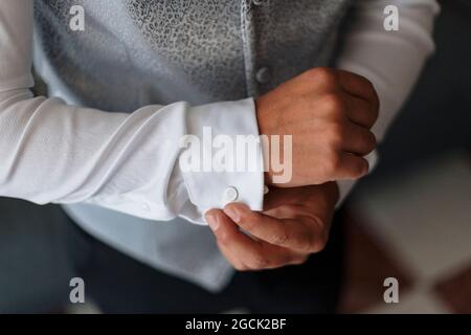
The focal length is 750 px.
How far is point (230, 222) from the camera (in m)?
0.602
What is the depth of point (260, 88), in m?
0.666
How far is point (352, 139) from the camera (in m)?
0.570
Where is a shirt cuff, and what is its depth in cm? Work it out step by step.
Location: (222, 158)
Opposite edges: (204, 223), (228, 102)
Size in pixels = √((228 - 204)² + (223 - 102)²) = 123 px
Actual size ≈ 9.5 cm
Distance from the camera = focal length × actual size / size in pixels = 750 × 9.5 / 123 = 57.9 cm
